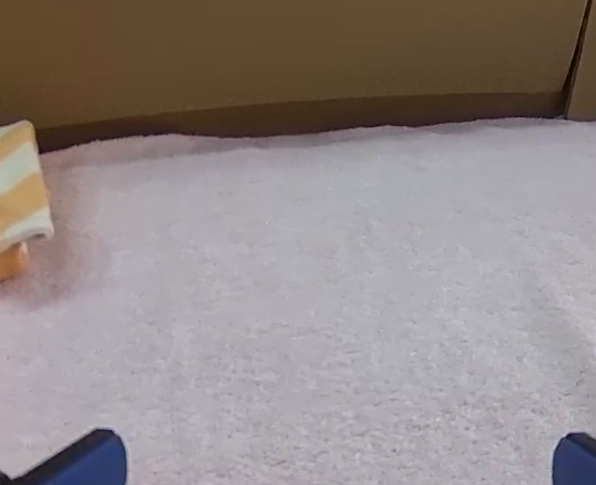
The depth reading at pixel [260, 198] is 14.8 inches.
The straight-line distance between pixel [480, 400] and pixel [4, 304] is 8.8 inches.
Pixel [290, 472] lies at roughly 8.6 inches from the camera.
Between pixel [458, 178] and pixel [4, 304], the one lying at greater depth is pixel [458, 178].
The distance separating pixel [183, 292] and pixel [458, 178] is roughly 7.3 inches.
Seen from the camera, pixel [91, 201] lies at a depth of 14.8 inches.
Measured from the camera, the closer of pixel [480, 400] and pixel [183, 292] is pixel [480, 400].
